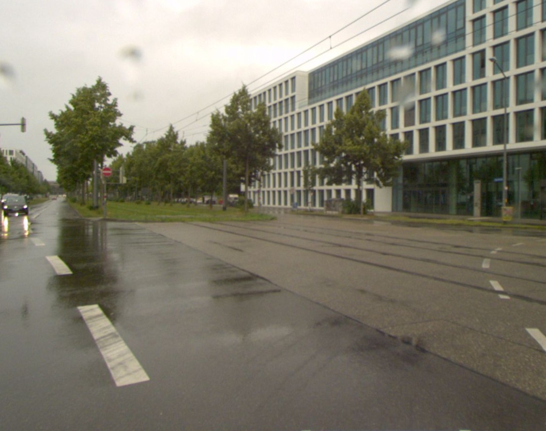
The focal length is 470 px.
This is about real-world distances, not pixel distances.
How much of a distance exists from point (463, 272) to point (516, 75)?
39.5 metres

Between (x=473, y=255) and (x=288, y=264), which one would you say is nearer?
(x=288, y=264)

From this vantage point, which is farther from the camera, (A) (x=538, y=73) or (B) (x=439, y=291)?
(A) (x=538, y=73)

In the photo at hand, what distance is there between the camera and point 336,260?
11091 mm

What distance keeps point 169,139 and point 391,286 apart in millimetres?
60565

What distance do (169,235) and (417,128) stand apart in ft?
141

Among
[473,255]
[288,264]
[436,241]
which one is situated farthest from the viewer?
[436,241]

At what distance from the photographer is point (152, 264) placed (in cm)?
1091

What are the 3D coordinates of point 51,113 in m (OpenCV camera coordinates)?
(-19.01, -8.88, 42.22)

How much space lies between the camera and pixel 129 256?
40.8ft

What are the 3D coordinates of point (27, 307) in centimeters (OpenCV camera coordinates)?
(-354, 133, 722)

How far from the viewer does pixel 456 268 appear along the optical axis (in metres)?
9.96

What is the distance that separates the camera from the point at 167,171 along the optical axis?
6860 cm

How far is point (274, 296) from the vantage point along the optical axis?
7428 millimetres

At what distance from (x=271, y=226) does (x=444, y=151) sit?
3313 centimetres

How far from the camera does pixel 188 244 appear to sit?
48.5 feet

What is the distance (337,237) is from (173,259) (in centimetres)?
753

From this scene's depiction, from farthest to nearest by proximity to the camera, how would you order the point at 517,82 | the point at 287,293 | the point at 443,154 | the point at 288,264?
1. the point at 443,154
2. the point at 517,82
3. the point at 288,264
4. the point at 287,293

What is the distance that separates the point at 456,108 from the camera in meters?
48.9

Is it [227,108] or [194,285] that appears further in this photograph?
[227,108]

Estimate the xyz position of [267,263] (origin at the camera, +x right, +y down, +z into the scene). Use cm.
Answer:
(-8, 108, 1084)

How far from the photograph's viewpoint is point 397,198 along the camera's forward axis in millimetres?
62656

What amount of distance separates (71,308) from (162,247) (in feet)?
23.6
